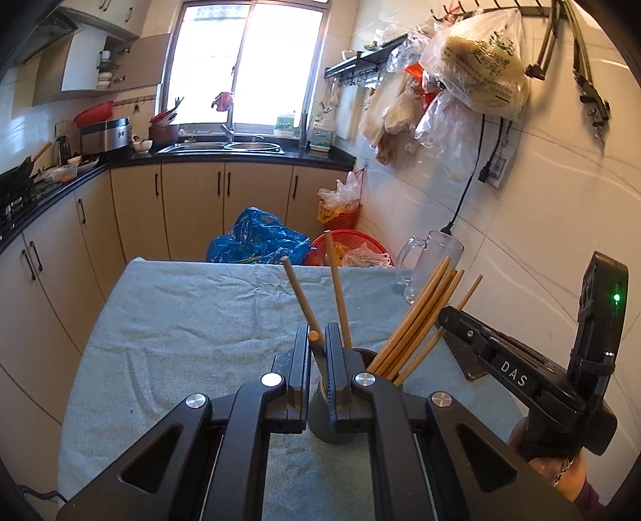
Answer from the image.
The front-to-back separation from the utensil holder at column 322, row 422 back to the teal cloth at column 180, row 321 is 118 millimetres.
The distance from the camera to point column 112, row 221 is 1074 millimetres.
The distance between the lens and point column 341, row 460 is 221 millimetres.
